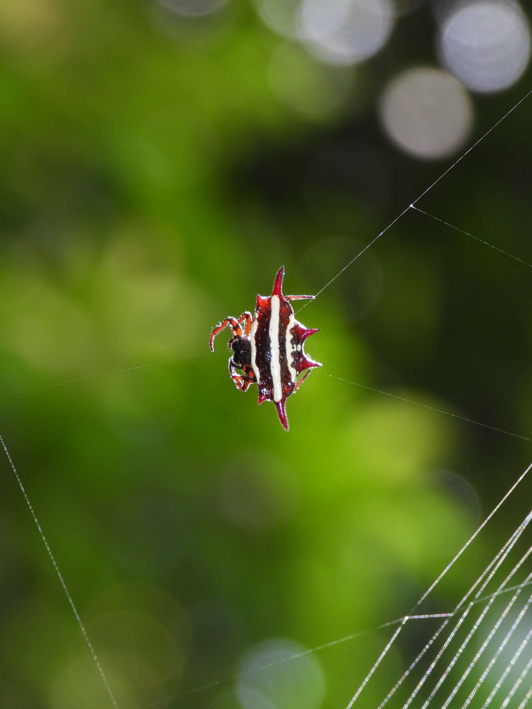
Need the spider near [269, 348]'s length. Give it in mm.
Answer: 13 millimetres
